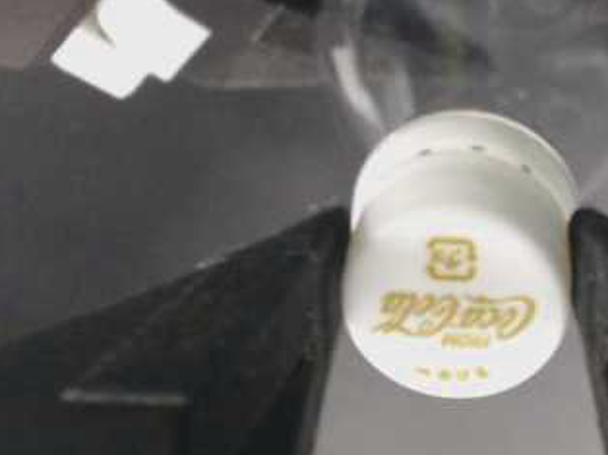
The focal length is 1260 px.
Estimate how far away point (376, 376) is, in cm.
43.5
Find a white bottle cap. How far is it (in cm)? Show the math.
Location: (454, 297)
Opposite edges: (451, 395), (467, 111)
Span in pixels = √((467 − 451)² + (395 − 111)²) = 284 px
True span ≈ 4.0 cm
Distance = focal length × true span / span in pixels = 1260 × 4.0 / 284 = 17.7 cm
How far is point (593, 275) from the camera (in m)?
0.144
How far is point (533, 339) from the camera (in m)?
0.166
